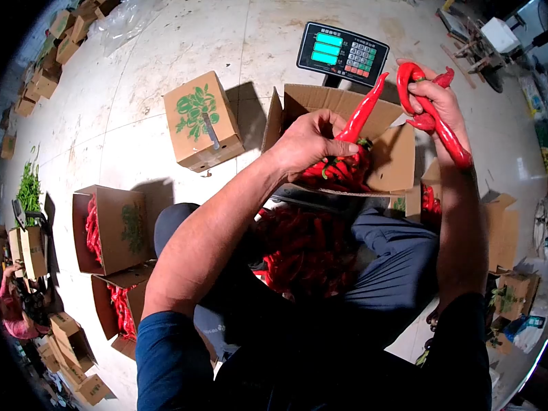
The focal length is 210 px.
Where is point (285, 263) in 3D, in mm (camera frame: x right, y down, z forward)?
(35, 191, 675)

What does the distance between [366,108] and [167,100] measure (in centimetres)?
68.6

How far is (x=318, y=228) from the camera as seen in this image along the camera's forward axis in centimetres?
67.5

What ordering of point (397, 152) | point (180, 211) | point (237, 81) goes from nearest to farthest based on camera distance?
point (180, 211) < point (397, 152) < point (237, 81)

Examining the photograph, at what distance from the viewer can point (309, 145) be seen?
9.97 inches

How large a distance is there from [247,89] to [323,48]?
425mm

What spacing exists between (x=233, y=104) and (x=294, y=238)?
58.7 cm

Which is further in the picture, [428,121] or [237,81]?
[237,81]

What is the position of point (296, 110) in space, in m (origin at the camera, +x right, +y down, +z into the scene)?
(0.052, -0.242, 0.495)

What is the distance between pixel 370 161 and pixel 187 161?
0.566 m

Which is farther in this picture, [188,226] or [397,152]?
[397,152]

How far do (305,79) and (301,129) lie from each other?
675 millimetres

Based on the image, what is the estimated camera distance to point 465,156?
182mm

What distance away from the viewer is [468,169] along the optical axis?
187mm

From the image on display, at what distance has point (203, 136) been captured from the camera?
611 mm

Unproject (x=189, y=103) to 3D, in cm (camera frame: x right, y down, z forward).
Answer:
(-29.8, -34.4, 61.6)

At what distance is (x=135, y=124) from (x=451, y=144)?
1.120 meters

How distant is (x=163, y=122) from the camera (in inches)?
32.15

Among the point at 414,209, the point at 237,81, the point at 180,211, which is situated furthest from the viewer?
the point at 237,81

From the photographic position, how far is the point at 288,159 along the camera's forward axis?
0.852 ft

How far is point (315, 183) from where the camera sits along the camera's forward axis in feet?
1.831

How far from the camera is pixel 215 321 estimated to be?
0.337 m

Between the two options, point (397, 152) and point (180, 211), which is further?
point (397, 152)
